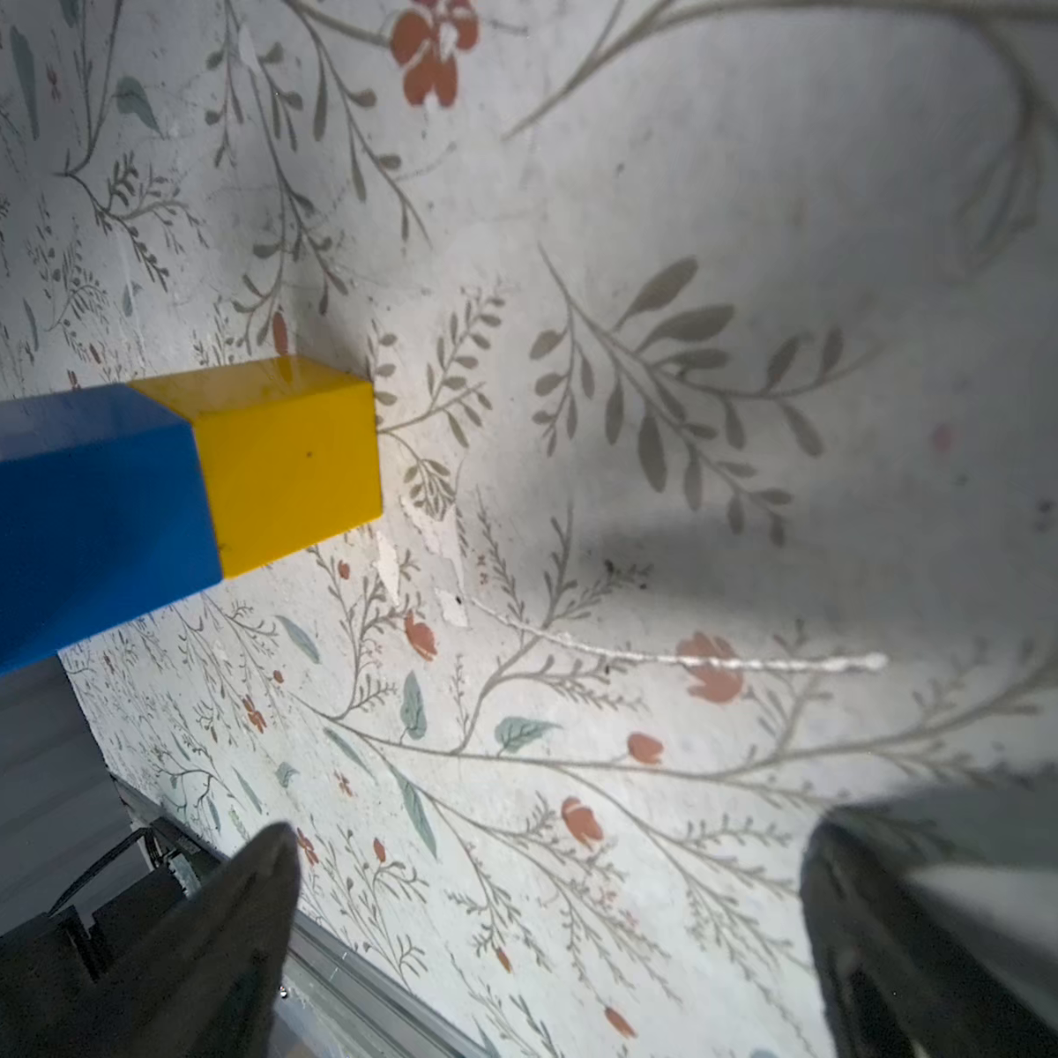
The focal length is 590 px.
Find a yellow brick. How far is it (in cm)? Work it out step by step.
Location: (280, 416)
Endpoints: (203, 471), (372, 402)
Span in the image = sqrt((372 - 203)^2 + (471 - 402)^2) = 183 px
Actual span: about 3.7 cm
Depth = focal length * actual span / span in the image = 590 * 3.7 / 183 = 11.9 cm
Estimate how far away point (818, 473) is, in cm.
7.8
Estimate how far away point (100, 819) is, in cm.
65.9
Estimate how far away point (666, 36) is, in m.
0.073
